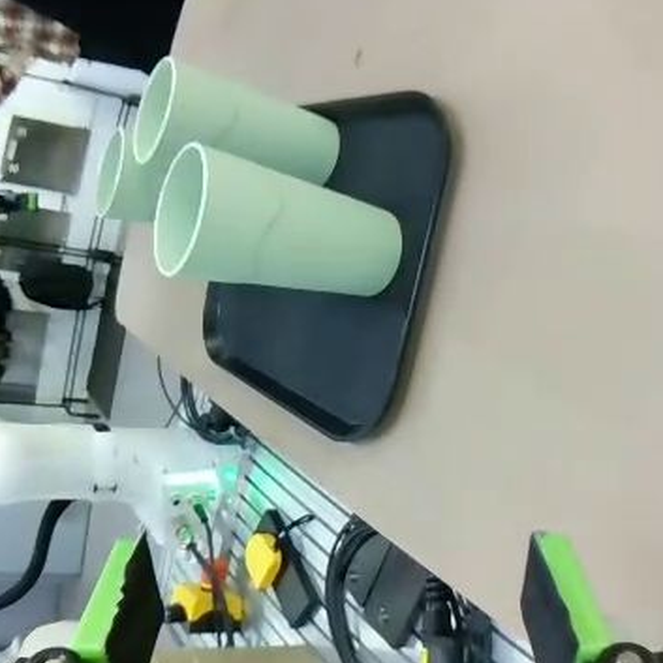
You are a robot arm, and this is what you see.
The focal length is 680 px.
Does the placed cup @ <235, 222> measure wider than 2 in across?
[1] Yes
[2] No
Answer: 1
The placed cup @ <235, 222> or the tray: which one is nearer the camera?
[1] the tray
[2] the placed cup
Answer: 2
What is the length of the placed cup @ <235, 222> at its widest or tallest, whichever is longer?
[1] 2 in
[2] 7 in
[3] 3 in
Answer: 2
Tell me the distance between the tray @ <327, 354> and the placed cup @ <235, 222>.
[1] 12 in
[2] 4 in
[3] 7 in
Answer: 3
